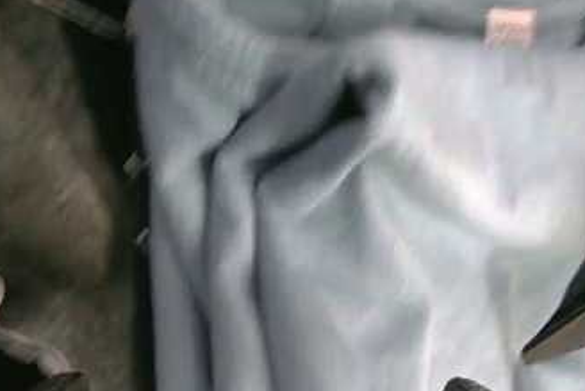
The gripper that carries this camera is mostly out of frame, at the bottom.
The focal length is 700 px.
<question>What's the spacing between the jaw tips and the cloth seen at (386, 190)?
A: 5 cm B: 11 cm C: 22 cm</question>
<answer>A</answer>
